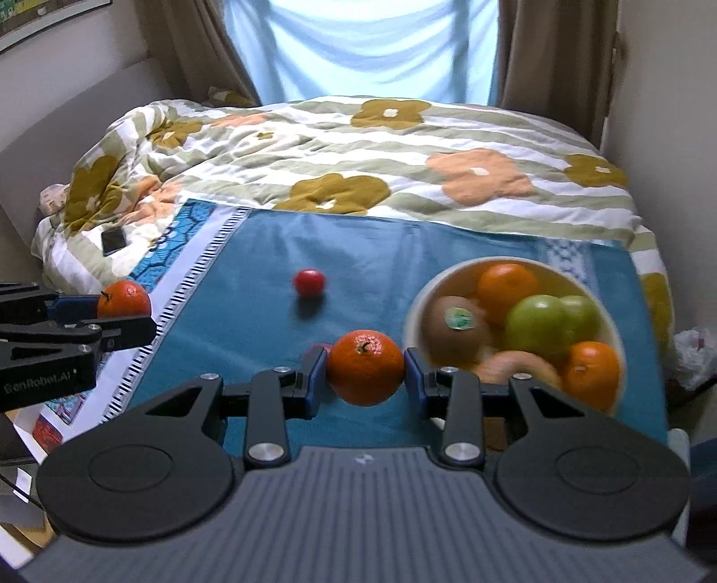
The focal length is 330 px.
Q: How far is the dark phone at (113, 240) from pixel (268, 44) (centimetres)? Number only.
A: 122.7
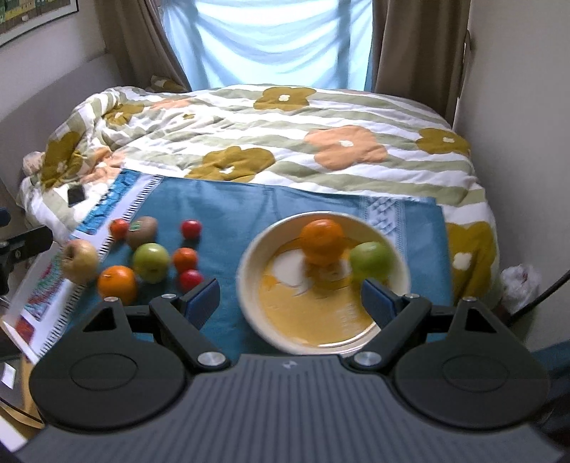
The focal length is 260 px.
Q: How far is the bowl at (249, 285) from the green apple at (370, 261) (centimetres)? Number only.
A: 14.5
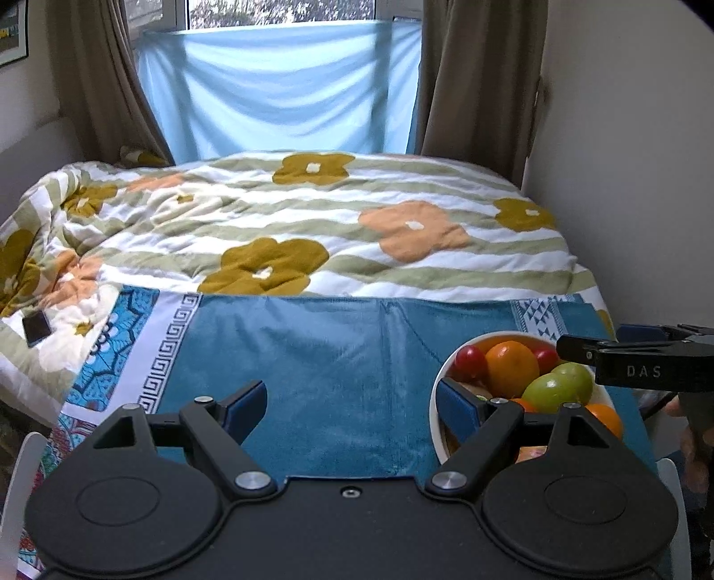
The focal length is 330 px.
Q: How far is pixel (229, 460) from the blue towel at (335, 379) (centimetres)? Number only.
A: 25.0
